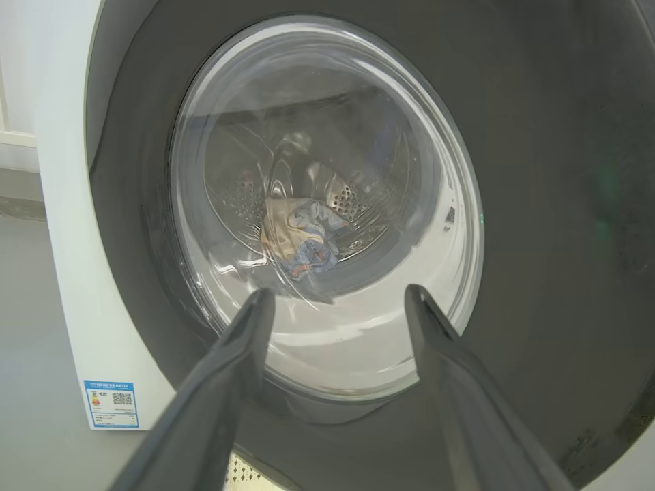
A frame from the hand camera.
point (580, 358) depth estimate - 154 mm.
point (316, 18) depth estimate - 283 mm.
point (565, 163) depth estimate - 145 mm.
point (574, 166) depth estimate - 142 mm.
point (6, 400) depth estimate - 541 mm.
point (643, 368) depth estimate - 133 mm.
